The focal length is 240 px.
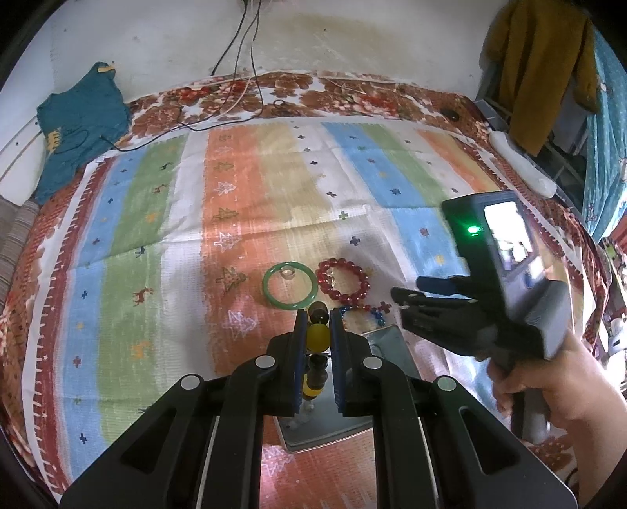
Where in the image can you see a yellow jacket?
[537,59]

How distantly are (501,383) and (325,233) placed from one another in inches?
12.21

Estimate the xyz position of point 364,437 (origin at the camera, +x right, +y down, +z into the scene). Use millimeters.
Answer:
(50, 196, 207)

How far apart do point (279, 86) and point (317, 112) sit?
0.218 m

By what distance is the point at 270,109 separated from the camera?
641 millimetres

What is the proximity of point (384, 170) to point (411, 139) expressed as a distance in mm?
262

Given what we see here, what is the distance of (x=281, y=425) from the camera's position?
0.559 ft

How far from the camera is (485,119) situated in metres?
0.833

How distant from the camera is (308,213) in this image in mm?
392

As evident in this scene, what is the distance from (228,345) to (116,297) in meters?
0.197

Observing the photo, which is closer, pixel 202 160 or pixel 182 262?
pixel 182 262

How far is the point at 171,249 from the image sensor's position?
0.316 metres

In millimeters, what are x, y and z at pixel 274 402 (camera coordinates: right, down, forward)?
(-14, 45, 66)

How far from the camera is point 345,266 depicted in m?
0.344

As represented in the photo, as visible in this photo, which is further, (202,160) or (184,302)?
(202,160)

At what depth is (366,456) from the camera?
0.191 meters

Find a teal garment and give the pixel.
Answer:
[80,125]

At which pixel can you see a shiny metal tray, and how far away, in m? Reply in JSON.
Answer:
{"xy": [386, 349], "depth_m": 0.227}

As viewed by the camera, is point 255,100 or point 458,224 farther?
point 255,100

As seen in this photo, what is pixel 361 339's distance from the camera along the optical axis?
9.4 centimetres
